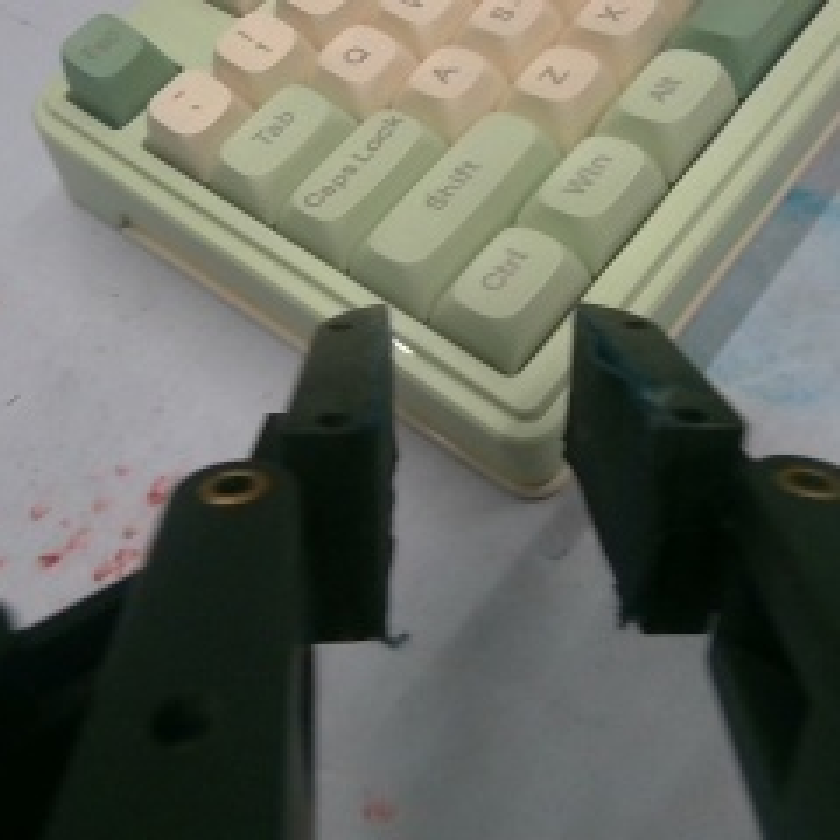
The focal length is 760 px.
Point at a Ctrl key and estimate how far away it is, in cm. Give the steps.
Position in the image: (509, 299)
Edges: (468, 349), (556, 241)
Apparent span = √((556 - 468)² + (349 - 241)²) = 139 px
Actual span ≈ 2.3 cm
Distance from the camera = focal length · actual span / apparent span = 760 · 2.3 / 139 = 12.6 cm
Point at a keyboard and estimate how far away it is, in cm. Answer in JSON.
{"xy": [470, 162], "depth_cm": 13.4}
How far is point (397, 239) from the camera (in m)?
0.13
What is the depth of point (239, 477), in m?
0.08
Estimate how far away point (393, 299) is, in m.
0.13
